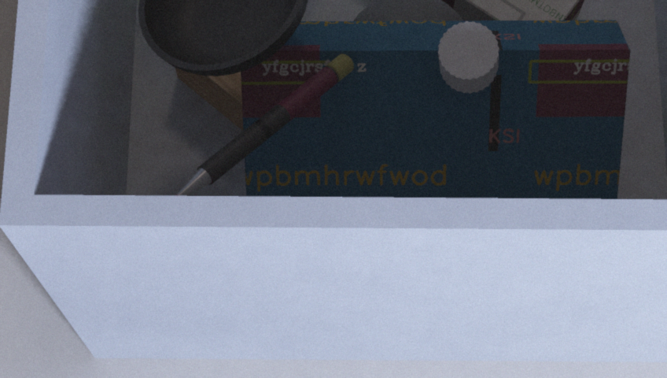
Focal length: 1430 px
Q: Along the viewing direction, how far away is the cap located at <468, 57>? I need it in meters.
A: 0.616 m.
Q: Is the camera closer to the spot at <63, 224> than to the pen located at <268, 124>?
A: Yes.
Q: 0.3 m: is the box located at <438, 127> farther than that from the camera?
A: Yes.
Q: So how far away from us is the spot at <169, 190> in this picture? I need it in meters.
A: 0.730 m.
